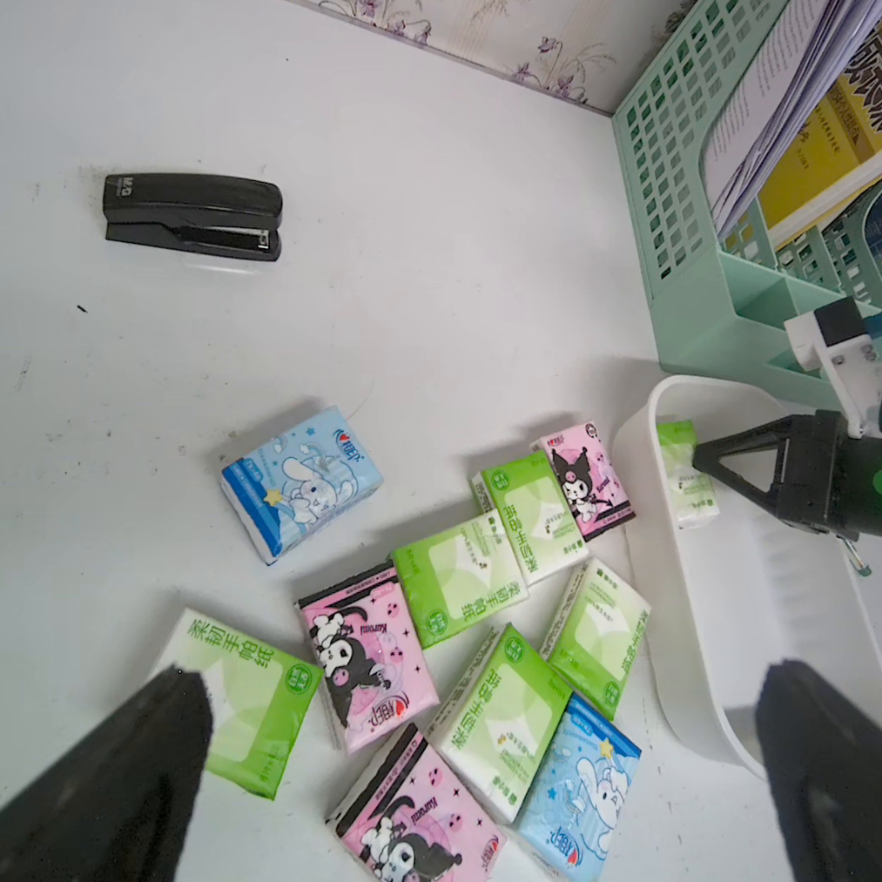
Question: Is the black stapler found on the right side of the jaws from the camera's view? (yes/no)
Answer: No

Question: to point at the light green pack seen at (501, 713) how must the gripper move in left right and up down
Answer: Right by 0.008 metres / down by 0.214 metres

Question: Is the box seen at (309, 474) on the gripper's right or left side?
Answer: Left

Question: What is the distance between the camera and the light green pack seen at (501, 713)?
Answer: 0.316 metres

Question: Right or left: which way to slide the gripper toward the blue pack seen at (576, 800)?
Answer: Right

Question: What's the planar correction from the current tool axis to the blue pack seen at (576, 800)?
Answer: Right by 0.048 metres / down by 0.251 metres

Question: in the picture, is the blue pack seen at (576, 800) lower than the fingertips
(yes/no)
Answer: Yes

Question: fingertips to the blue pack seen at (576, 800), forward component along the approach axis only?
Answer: 0.118 metres

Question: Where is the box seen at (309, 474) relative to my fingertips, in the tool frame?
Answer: Left by 0.101 metres / down by 0.117 metres / forward by 0.209 metres

